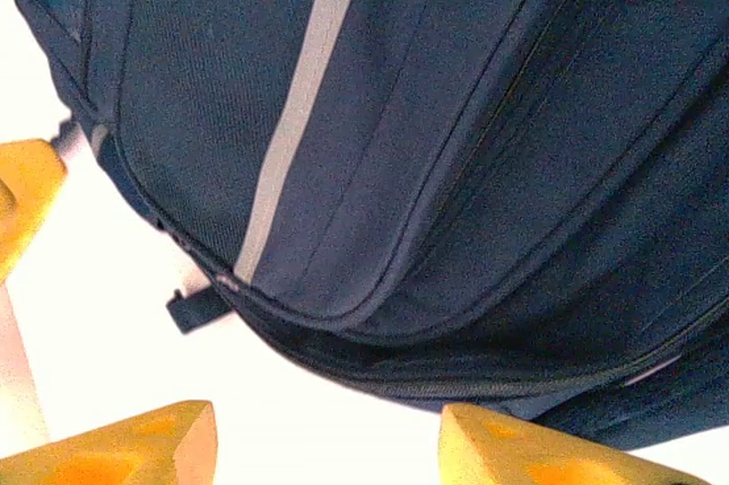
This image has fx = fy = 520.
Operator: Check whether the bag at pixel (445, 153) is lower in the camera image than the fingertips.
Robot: No
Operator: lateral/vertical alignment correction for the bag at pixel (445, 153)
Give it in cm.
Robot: 3.3 to the right and 2.9 up
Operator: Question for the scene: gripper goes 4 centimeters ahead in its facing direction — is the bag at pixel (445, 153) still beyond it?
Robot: Yes
